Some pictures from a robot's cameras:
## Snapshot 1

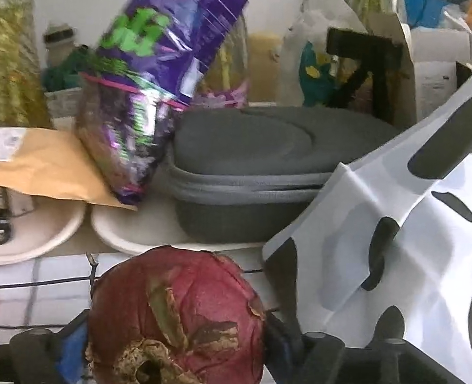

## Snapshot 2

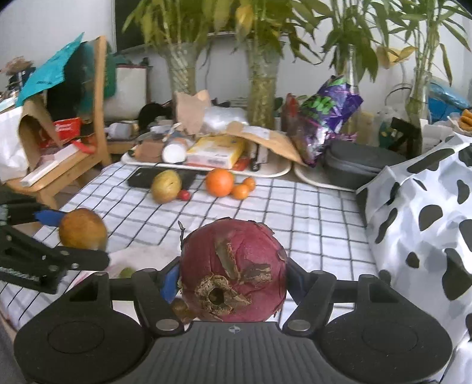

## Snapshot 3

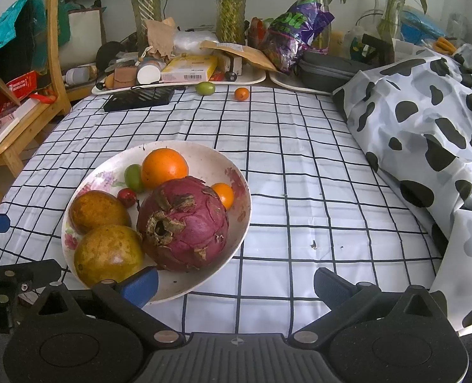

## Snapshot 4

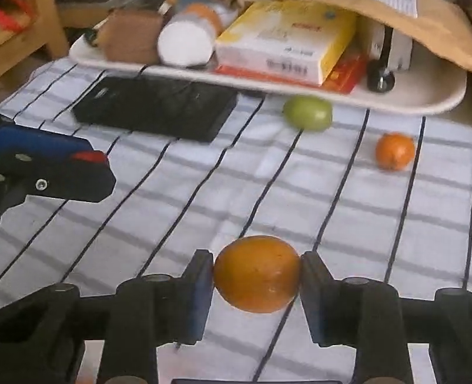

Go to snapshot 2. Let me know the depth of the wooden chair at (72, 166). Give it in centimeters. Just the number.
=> 68.0
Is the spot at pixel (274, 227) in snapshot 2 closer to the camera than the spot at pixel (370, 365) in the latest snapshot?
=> no
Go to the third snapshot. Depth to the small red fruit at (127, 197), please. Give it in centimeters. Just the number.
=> 23.9
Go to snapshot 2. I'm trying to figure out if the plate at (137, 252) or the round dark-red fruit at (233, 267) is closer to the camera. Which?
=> round dark-red fruit
